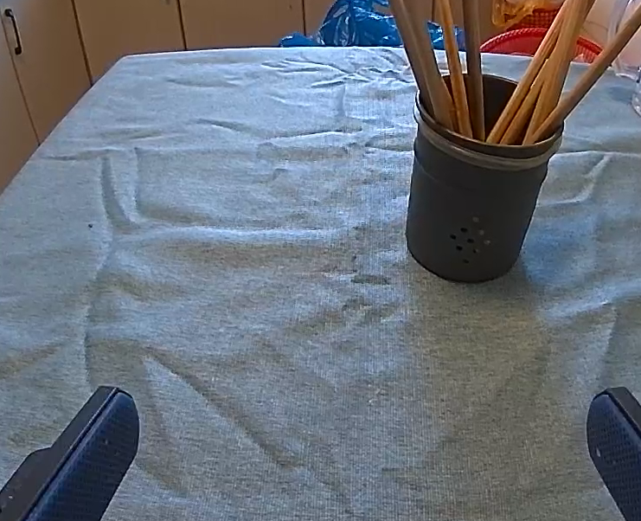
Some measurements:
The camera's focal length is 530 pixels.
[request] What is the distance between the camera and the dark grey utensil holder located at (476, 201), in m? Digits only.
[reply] 0.269
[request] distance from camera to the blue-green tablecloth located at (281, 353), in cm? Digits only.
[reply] 28.1
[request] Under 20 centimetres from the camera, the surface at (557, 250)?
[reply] No.
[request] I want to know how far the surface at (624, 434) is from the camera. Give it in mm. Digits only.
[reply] 86
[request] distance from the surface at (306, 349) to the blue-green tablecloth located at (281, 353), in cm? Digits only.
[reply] 1.4
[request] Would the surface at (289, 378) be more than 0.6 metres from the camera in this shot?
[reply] No.
